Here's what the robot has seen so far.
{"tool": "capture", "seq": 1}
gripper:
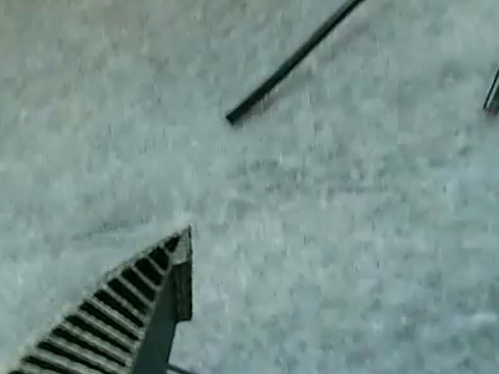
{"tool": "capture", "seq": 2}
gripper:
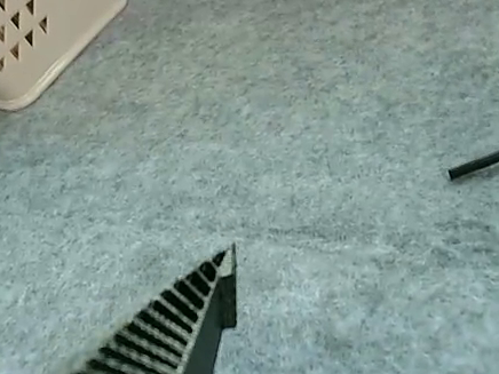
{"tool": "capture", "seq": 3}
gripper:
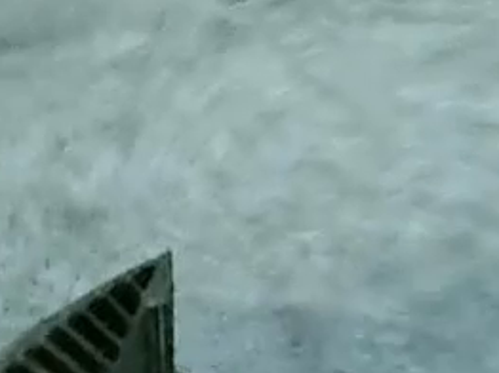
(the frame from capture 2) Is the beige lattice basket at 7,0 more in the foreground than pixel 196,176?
no

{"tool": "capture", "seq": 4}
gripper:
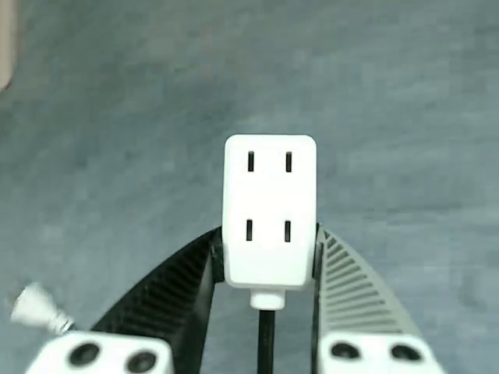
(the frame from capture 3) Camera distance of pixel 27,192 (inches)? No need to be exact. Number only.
7

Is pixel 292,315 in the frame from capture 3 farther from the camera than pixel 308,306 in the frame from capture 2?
no

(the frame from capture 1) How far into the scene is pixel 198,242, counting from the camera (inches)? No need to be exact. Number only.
8

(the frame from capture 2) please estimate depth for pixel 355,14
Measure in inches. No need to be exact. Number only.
12

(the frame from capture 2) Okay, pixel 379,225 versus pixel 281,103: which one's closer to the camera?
pixel 379,225

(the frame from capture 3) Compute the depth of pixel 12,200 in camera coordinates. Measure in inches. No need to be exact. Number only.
8

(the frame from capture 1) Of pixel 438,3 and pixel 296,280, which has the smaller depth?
pixel 296,280

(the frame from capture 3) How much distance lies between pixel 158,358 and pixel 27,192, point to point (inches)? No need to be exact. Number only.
3

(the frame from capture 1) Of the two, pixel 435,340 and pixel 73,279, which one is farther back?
pixel 73,279

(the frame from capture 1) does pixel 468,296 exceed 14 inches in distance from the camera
no

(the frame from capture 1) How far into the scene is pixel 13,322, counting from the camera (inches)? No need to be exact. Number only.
9

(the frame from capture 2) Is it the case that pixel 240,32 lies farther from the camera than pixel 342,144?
yes

